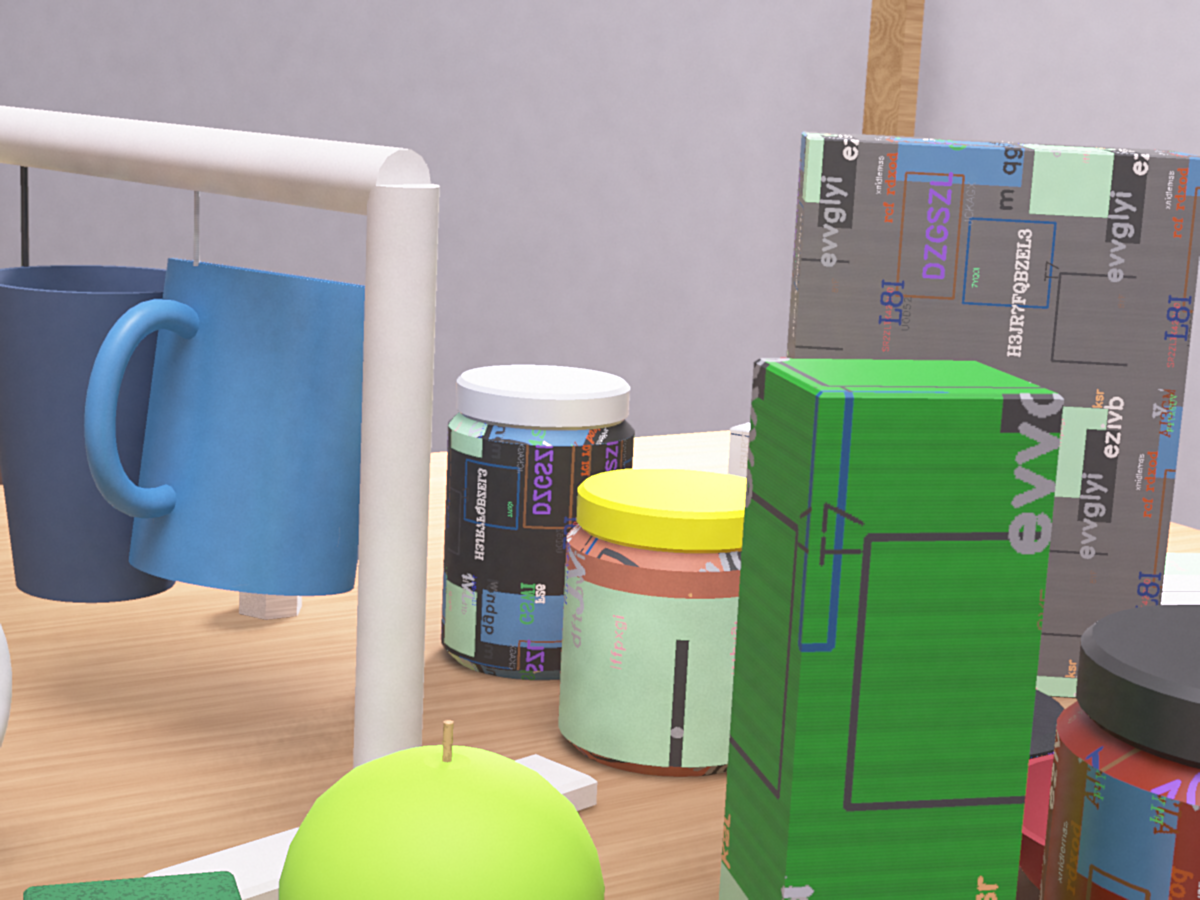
Which has the larger depth value, the cup @ x=49, y=433 or the point at x=846, y=104?
=> point at x=846, y=104
I need the actual distance from the jar @ x=521, y=507 to the mug @ x=240, y=430, not the on-screen one. (Unit: centimetres) Leave out the unit.
=> 15.7
Say how far the cup @ x=49, y=433 is from the point at x=297, y=130. (Unit: centimetres) Leave out the unit.
=> 365.0
distance camera the mug @ x=240, y=430
(Unit: centimetres) Leave out the unit.
=> 64.5
Looking at this photo, would you say the point at x=142, y=332 is nearer to the camera than the jar @ x=521, y=507? Answer yes or no.
=> yes
